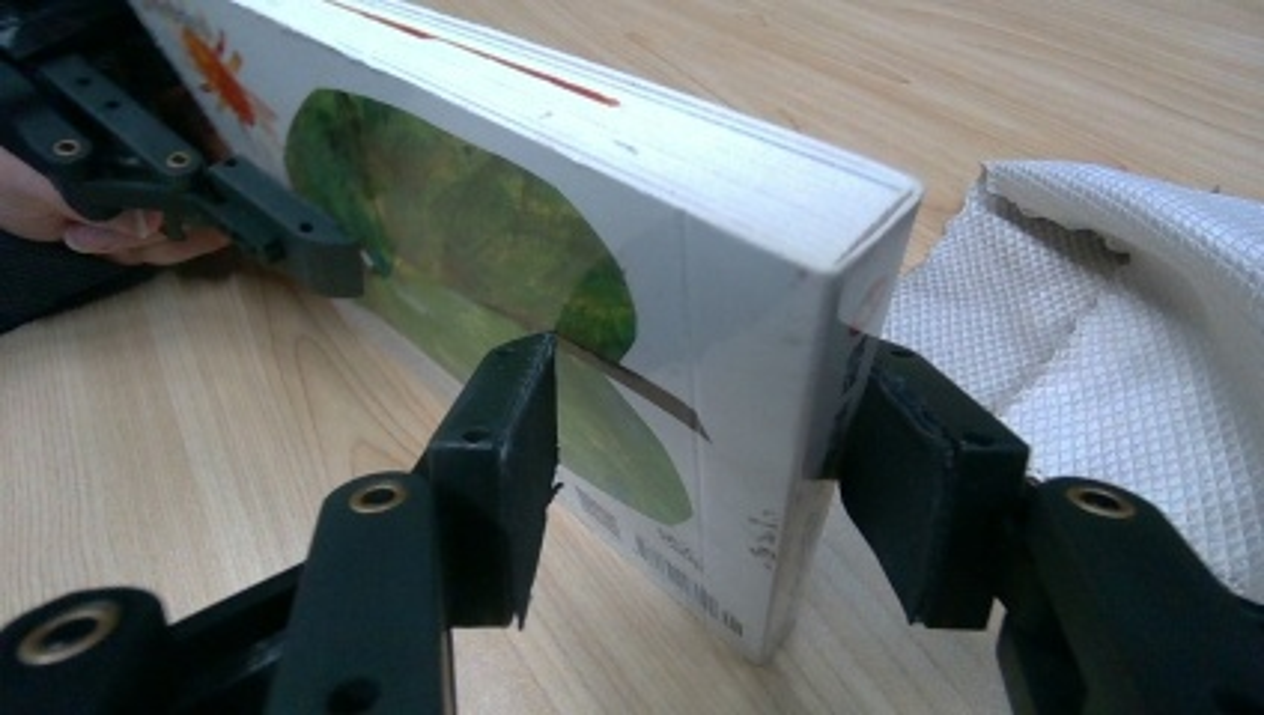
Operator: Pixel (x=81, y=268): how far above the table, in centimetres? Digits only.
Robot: 2.0
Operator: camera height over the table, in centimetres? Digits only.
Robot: 16.4
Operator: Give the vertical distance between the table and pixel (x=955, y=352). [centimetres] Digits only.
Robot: 0.0
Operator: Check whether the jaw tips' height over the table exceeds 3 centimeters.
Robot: yes
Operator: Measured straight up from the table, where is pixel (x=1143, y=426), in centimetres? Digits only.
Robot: 1.7
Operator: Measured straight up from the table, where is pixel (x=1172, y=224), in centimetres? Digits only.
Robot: 4.3
